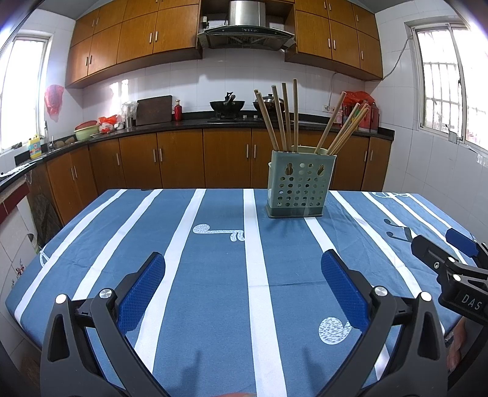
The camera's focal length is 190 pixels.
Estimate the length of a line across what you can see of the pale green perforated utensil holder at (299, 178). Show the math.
Actual span ≈ 15.3 cm
Edge pixels: (298, 217), (303, 146)
Apparent span = √((303 − 298)² + (217 − 146)²) = 71 px
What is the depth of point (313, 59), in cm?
141.1
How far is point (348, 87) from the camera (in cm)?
174.0
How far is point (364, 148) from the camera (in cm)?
150.5
